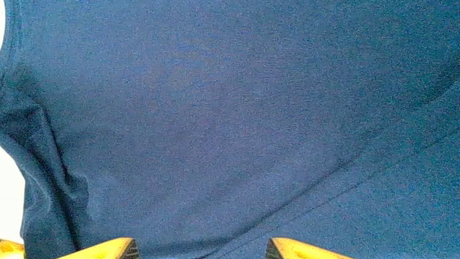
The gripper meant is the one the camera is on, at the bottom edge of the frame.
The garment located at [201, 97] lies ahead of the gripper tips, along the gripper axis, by 5.6 in.
